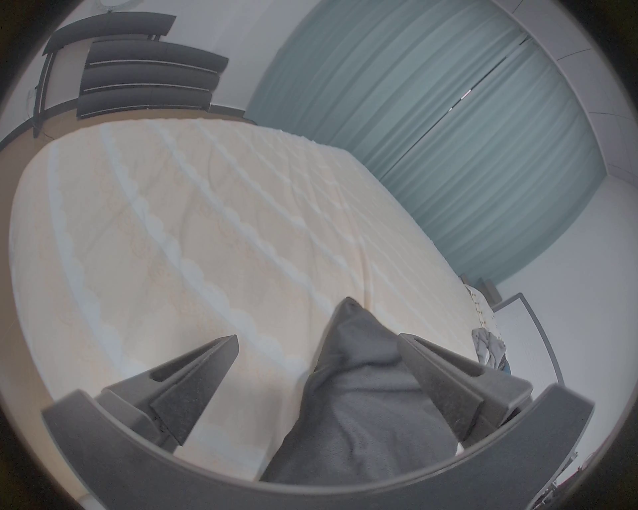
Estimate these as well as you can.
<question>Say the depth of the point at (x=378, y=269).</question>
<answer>I'd say 31.7 cm.</answer>
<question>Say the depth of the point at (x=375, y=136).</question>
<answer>I'd say 122.6 cm.</answer>
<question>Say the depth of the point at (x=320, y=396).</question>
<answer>I'd say 10.7 cm.</answer>
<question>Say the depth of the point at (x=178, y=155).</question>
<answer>I'd say 16.1 cm.</answer>
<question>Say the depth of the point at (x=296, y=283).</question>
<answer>I'd say 17.7 cm.</answer>
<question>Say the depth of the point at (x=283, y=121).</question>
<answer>I'd say 142.3 cm.</answer>
